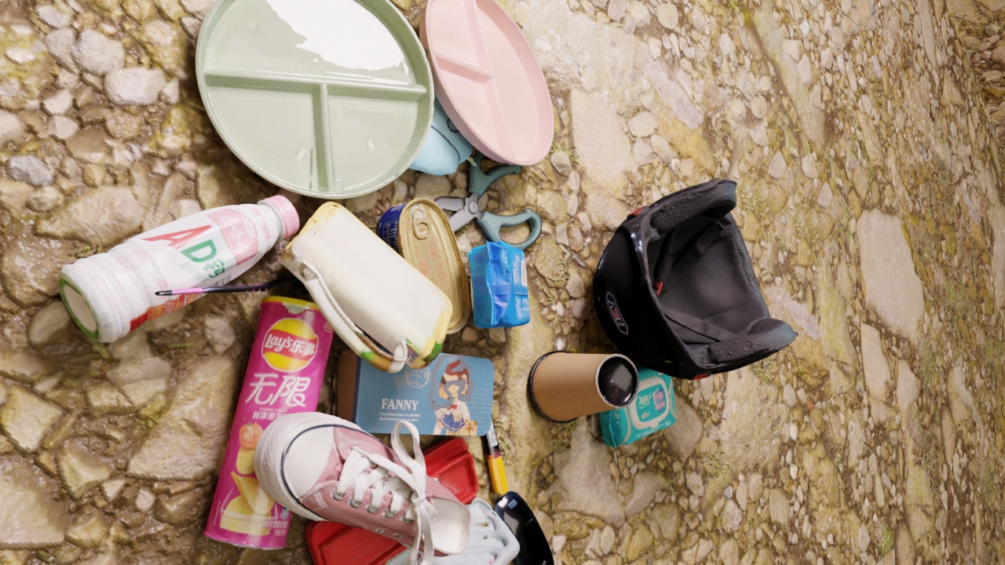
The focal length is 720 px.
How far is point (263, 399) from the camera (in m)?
0.607
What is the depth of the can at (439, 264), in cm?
77.7
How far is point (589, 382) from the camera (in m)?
0.823
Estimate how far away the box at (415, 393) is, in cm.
74.6
